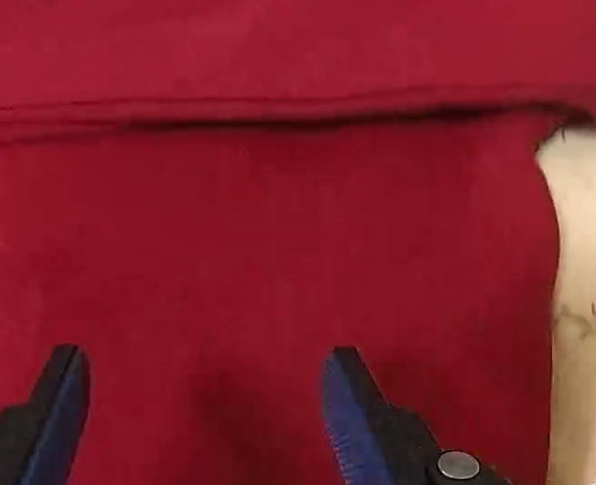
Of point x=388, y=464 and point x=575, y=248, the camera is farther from point x=575, y=248.
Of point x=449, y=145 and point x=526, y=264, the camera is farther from point x=449, y=145.
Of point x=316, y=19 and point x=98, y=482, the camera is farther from point x=316, y=19.
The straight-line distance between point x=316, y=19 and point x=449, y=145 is 7.8cm.
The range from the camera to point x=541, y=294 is 14.8cm.
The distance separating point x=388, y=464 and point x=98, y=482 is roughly 10.4cm.
